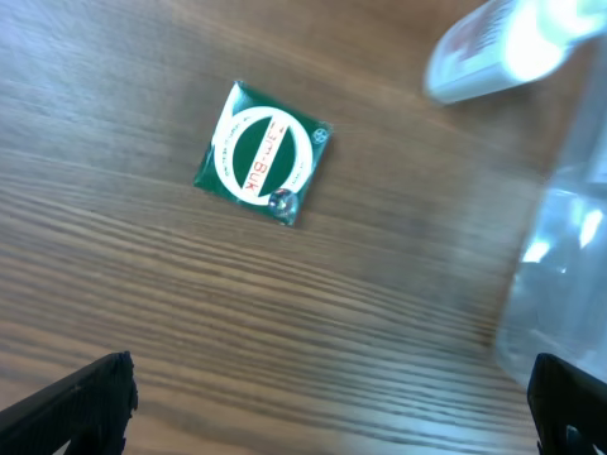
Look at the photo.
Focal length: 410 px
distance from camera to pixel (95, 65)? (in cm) The camera is 23.8 cm from pixel (95, 65).
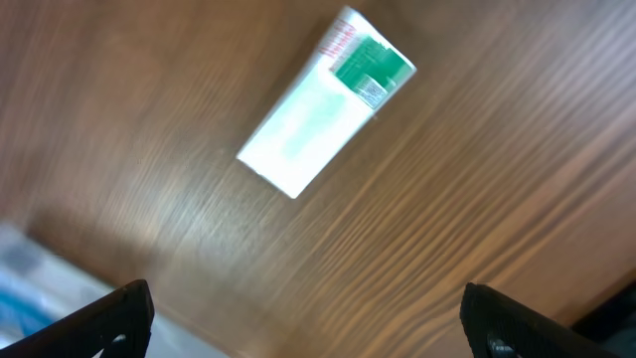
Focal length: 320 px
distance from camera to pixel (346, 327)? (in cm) The camera is 30.3 cm from pixel (346, 327).
